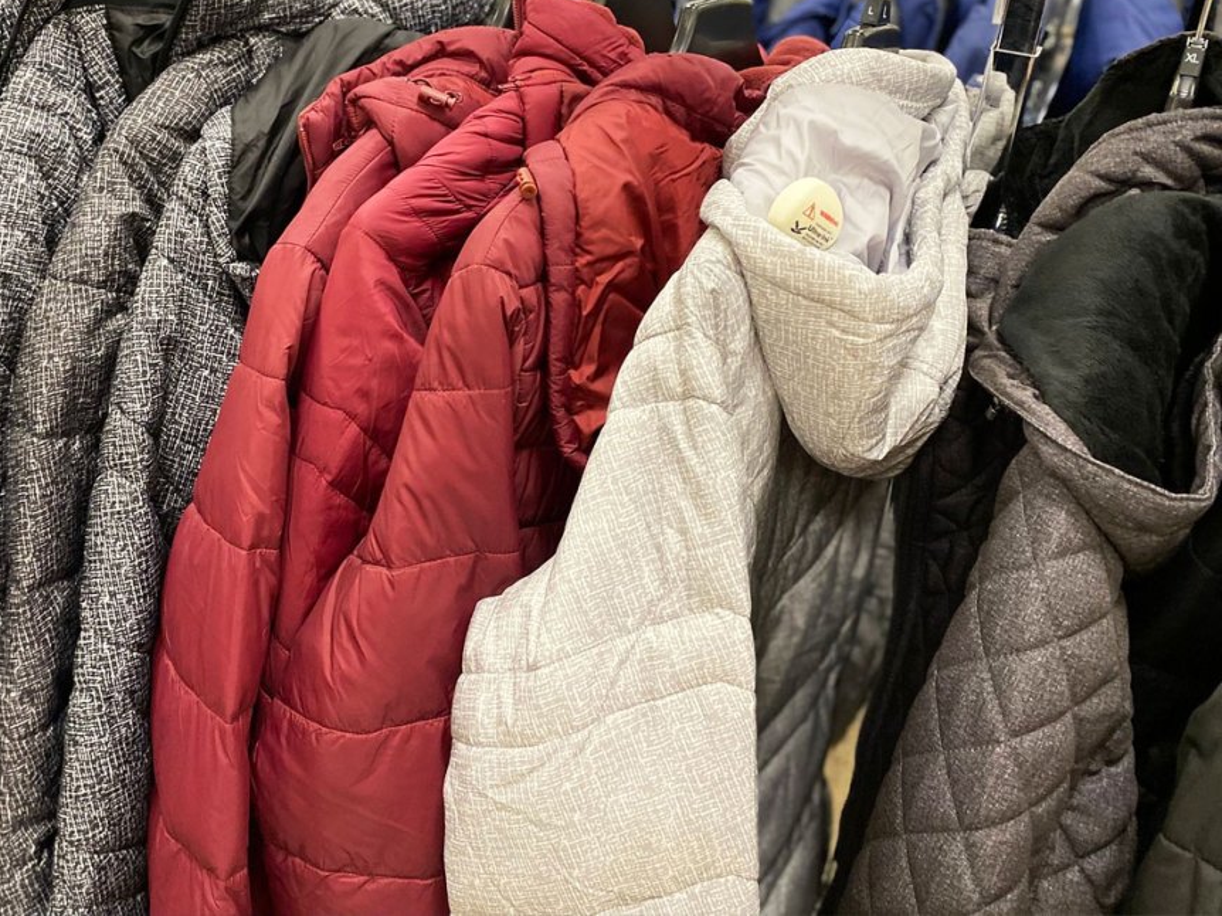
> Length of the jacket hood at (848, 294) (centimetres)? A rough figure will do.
31 centimetres
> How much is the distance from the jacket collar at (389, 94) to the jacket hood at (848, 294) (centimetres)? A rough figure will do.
41 centimetres
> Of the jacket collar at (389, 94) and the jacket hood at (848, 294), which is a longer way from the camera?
the jacket collar
